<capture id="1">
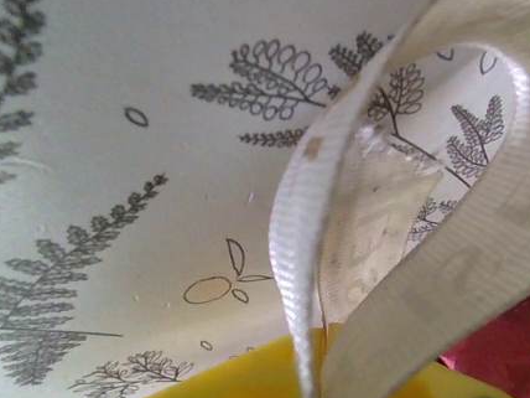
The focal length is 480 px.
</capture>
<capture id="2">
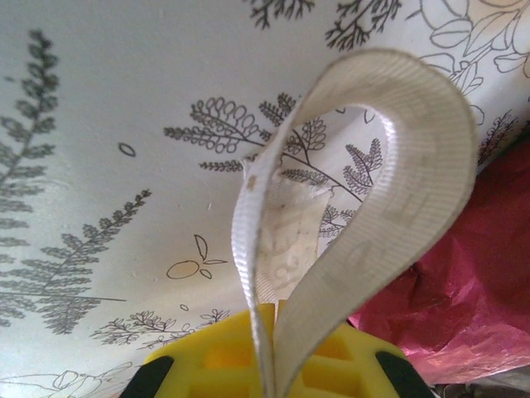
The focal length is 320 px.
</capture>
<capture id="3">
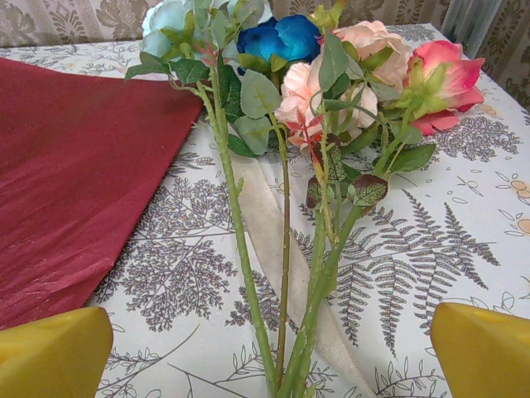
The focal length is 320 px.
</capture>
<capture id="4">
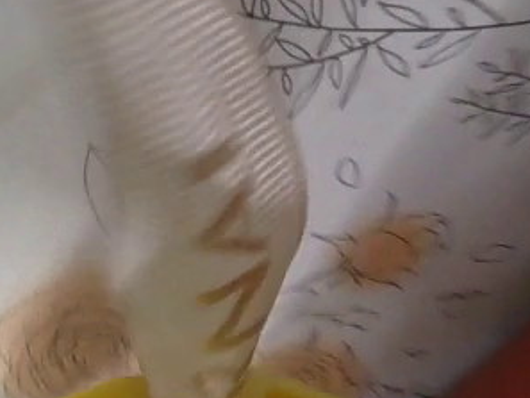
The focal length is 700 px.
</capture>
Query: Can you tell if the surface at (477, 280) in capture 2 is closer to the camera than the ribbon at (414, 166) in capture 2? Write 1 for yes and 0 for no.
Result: 0
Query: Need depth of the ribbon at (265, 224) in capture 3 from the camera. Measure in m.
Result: 0.206m
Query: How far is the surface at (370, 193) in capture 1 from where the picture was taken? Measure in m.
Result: 0.078m
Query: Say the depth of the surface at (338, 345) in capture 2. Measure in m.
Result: 0.070m
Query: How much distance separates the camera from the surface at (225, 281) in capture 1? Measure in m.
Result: 0.085m
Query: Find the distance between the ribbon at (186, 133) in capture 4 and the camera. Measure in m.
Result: 0.100m
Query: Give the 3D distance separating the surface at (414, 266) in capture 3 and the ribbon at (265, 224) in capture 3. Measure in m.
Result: 0.091m
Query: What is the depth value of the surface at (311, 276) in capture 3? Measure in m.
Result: 0.165m
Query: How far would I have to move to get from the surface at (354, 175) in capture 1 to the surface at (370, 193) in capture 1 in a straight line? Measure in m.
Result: 0.007m
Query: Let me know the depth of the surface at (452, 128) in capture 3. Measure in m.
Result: 0.268m
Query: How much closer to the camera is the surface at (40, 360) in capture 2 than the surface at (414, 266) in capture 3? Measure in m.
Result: 0.101m
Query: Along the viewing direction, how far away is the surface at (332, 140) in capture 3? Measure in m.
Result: 0.200m
